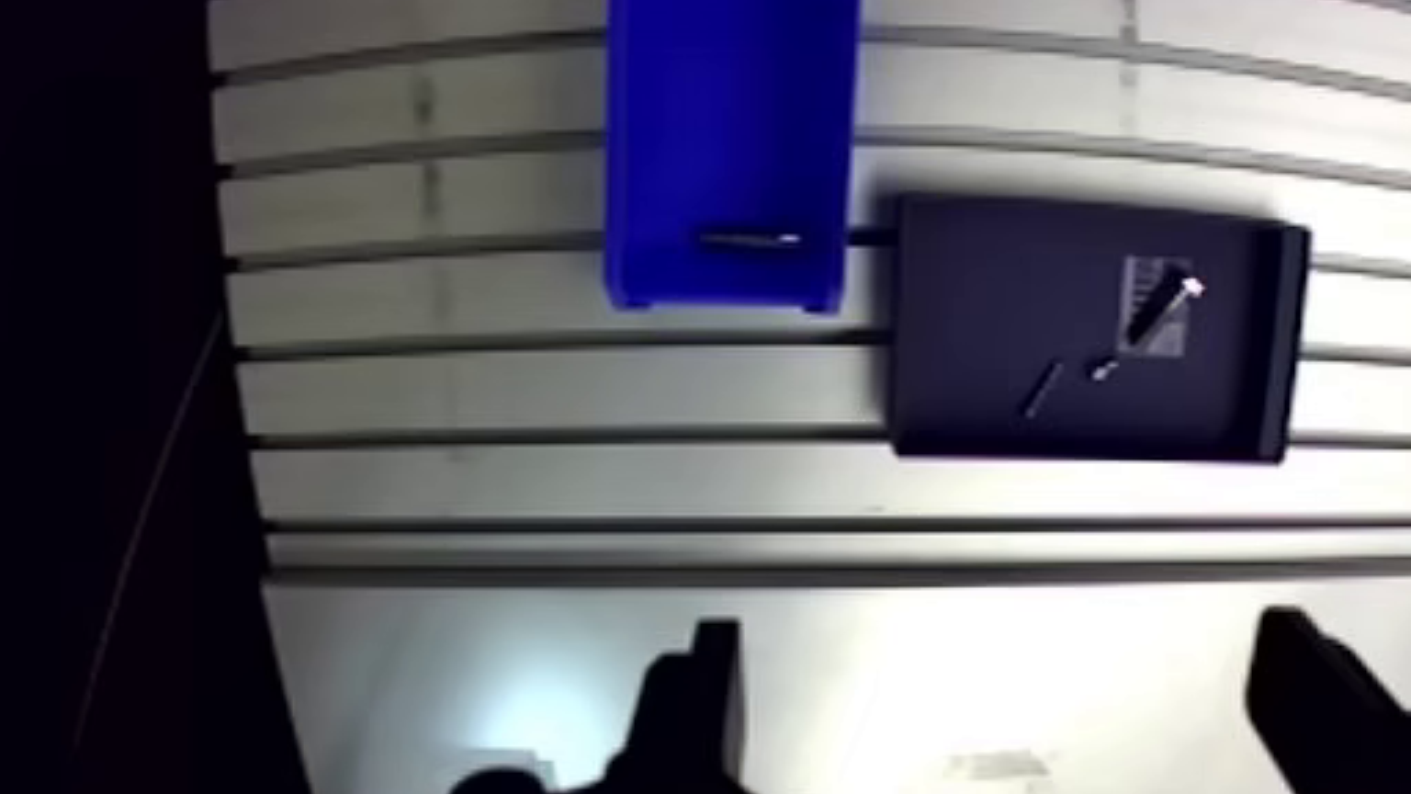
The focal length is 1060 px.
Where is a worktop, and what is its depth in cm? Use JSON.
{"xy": [480, 431], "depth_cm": 53.4}
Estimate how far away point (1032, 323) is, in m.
0.51
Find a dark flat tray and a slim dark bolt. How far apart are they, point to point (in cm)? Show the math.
Dark flat tray: at (976, 290), depth ≈ 50.7 cm
Slim dark bolt: at (750, 241), depth ≈ 49.0 cm
Offset in the image plane ≈ 11.1 cm
Depth offset = 50.7 - 49.0 = 1.7 cm
Total distance = √(offset in the image plane² + depth offset²) = √(11.1² + 1.7²) = 11.2 cm
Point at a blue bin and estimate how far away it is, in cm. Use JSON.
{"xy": [651, 158], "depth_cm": 47.6}
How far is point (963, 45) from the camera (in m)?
0.47
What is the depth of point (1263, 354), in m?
0.51
